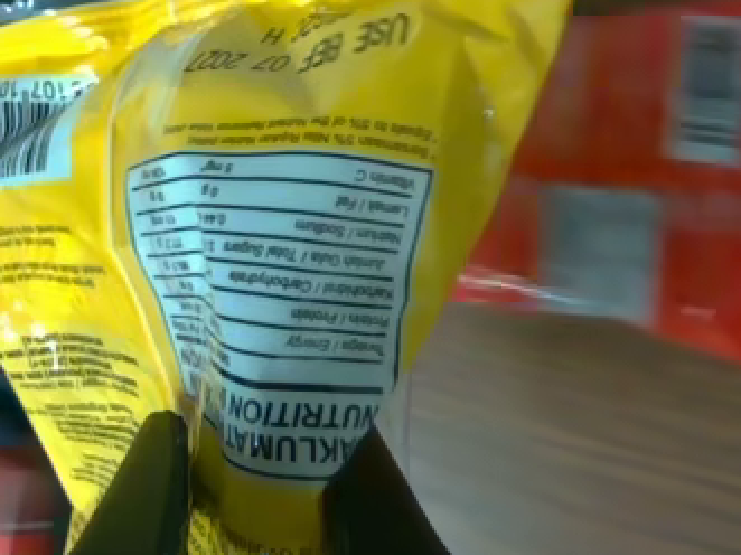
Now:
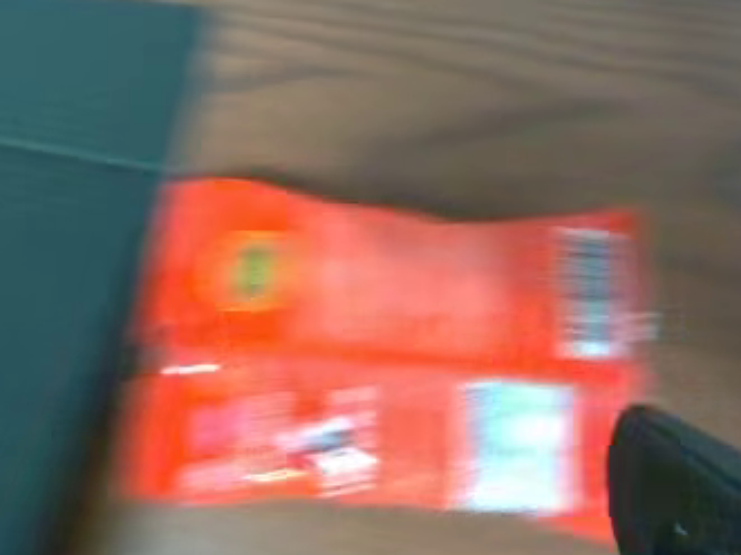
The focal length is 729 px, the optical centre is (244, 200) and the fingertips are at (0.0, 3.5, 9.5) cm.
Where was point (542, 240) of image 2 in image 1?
[671, 32]
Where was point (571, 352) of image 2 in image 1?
[684, 154]
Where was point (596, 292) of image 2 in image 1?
[720, 89]
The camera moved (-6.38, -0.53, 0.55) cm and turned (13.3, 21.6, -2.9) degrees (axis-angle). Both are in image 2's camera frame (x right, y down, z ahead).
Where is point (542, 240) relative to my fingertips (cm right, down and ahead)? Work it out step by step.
Match in image 1: (671, 32)
Lens distortion: small
With the camera's turn undone = (671, 32) rotated by (-13.3, -21.6, 2.9) degrees = (353, 228)
Shift in x = 353 − 542 = -189 px
Pixels from centre = 353 − 244 = 109 px
Depth = (focal length × move right − pixels from centre × move ahead) / shift = (729 × (-6.38) − 109 × 0.55) / (-189) = (-4651.02 − 59.95) / (-189) = -4710.97 / (-189) = 24.9 cm
Right of the camera = (x − centre x) × depth / focal length = (542 − 244) × 24.9 / 729 = 10.2 cm
Down from the camera = (y − centre y) × depth / focal length = (240 − 200) × 24.9 / 729 = 1.4 cm
Offset = (right, down, depth) − fingertips = (10.2, 1.4, 24.9) − (0.0, 3.5, 9.5) = (10.2, -2.1, 15.4) cm
Between the fingers? no
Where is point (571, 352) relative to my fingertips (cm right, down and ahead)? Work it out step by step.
Match in image 1: (684, 154)
Lens distortion: small
With the camera's turn undone = (684, 154) rotated by (-13.3, -21.6, 2.9) degrees = (366, 334)
Shift in x = 366 − 571 = -205 px
Pixels from centre = 366 − 244 = 122 px
Depth = (focal length × move right − pixels from centre × move ahead) / shift = (729 × (-6.38) − 122 × 0.55) / (-205) = (-4651.02 − 67.1) / (-205) = -4718.12 / (-205) = 23.0 cm
Right of the camera = (x − centre x) × depth / focal length = (571 − 244) × 23.0 / 729 = 10.3 cm
Down from the camera = (y − centre y) × depth / focal length = (352 − 200) × 23.0 / 729 = 4.8 cm
Offset = (right, down, depth) − fingertips = (10.3, 4.8, 23.0) − (0.0, 3.5, 9.5) = (10.3, 1.3, 13.5) cm
Between the fingers? no
